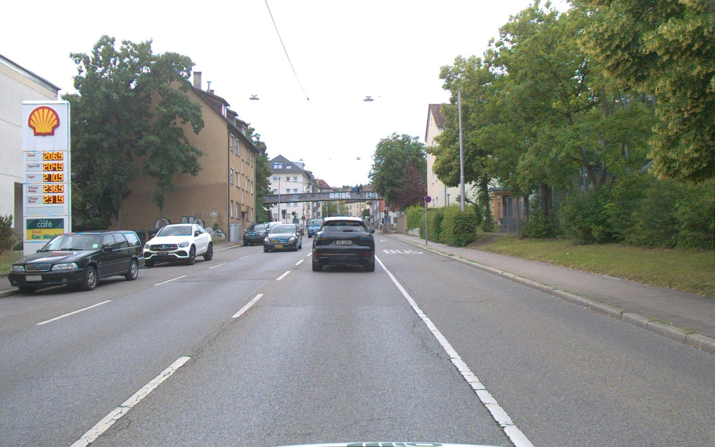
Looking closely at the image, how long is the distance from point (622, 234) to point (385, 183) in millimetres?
55424

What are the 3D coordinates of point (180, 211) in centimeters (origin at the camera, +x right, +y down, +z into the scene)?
(-1567, -67, 5164)

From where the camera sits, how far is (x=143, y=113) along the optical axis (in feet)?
158

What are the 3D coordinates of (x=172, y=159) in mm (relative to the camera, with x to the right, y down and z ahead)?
(-14943, -4539, 47221)

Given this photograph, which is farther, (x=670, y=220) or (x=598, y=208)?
(x=598, y=208)

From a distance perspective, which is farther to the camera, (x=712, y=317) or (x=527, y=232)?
(x=527, y=232)

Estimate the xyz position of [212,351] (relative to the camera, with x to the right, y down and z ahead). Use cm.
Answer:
(-184, 152, 732)

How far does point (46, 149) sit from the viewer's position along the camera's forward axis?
2361cm

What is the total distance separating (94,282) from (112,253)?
44.3 inches

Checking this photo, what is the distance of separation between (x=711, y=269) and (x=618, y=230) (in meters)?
8.42

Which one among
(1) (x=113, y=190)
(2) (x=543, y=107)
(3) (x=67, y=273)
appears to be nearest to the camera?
(3) (x=67, y=273)

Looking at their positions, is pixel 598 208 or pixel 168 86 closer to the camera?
pixel 598 208

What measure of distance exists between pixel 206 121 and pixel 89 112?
31.3ft

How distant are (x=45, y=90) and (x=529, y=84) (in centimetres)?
2887

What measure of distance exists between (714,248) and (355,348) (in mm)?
13241

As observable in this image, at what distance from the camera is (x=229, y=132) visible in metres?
52.6

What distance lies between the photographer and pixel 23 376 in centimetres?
639

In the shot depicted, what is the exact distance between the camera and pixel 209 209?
51720 mm

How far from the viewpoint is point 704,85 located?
31.1 ft

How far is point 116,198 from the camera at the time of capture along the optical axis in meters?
47.5

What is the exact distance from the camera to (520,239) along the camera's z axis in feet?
99.9

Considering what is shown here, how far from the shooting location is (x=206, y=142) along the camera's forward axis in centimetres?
5187

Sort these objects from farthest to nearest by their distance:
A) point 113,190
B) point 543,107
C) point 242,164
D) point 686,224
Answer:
point 242,164 > point 113,190 > point 543,107 > point 686,224
